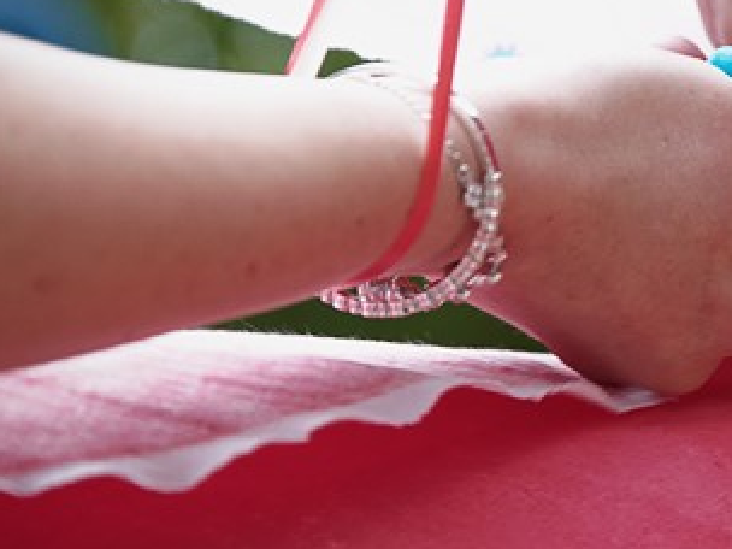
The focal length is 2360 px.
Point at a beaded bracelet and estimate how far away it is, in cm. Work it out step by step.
Position in the image: (470, 196)
Endpoints: (424, 309), (456, 95)
Apparent size = sqrt((456 - 424)^2 + (309 - 95)^2) = 216 px
Real size: about 4.9 cm
Distance = focal length * real size / apparent size = 2360 * 4.9 / 216 = 53.5 cm
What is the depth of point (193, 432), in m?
0.491
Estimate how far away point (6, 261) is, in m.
0.441
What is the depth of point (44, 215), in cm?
44.2
